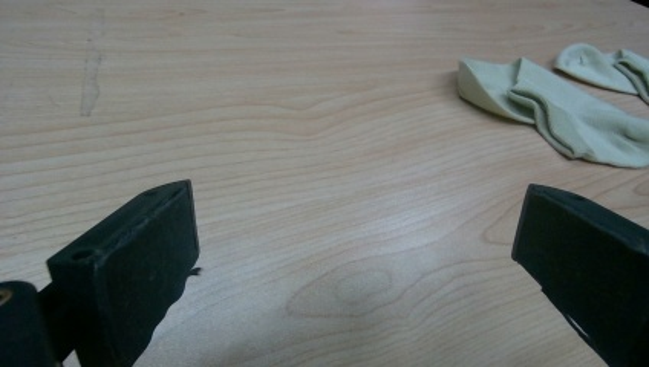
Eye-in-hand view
Input: The point at (363, 152) vs the point at (360, 347): is the first one farther from the camera?
Output: yes
Input: What depth would a depth sensor at the camera report for the point at (368, 146)? (in mm) Just the number.
Output: 196
Input: For this image, determine the depth of the point at (164, 83). (in mm) Just the number.
Output: 215
Input: Distance of the point at (17, 20) from camera < 200 mm?
Output: no
Input: So how far away from us is the point at (114, 37) in this picture? (in mm) Just the number.
Output: 251
Input: Estimate the distance between the camera and the point at (352, 138). (in mm) Just the number.
Output: 199
